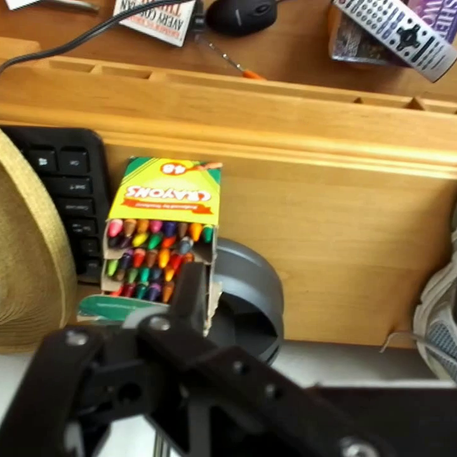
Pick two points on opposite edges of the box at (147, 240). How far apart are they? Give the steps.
Real size ≈ 7.3 cm
Endpoints: (104, 237), (216, 245)
Size in the image = √((216 − 104)² + (245 − 237)²) = 112 px
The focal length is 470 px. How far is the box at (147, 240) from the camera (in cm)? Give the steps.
Distance = focal length × real size / size in the image = 470 × 7.3 / 112 = 30.6 cm
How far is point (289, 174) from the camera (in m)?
0.384
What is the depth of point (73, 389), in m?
0.091
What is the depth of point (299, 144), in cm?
38.2
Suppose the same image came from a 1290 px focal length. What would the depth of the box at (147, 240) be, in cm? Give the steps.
Distance = focal length × real size / size in the image = 1290 × 7.3 / 112 = 84.1 cm
